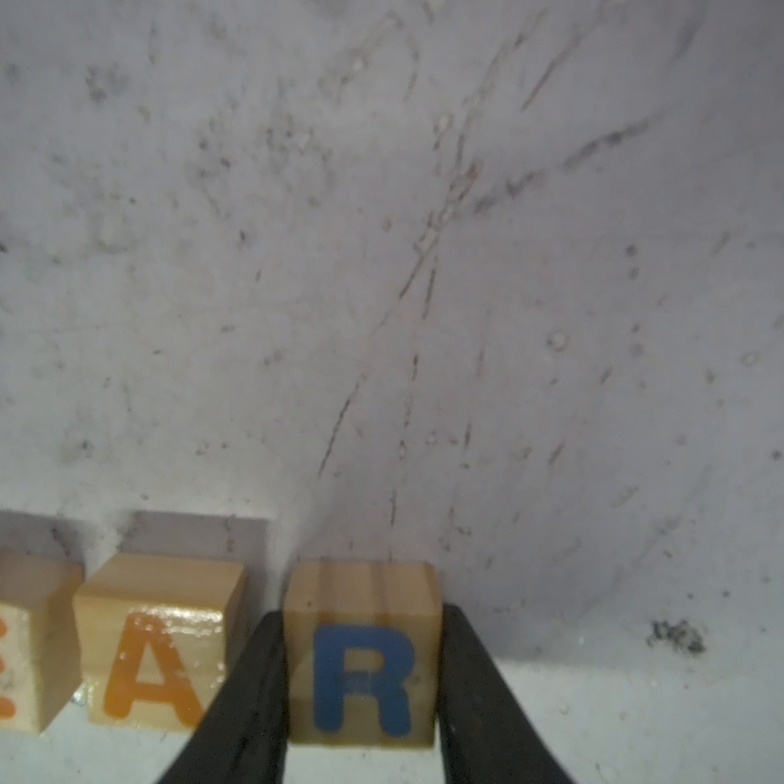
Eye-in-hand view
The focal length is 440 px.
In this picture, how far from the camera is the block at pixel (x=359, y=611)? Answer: 8.3 cm
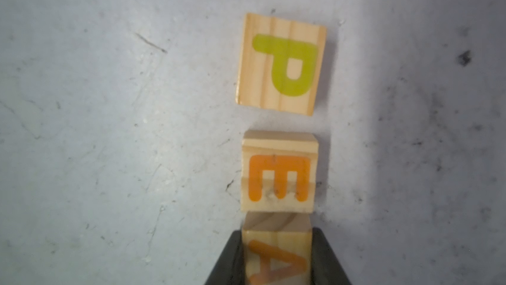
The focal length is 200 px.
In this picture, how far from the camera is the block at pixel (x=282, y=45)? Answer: 7.0 cm
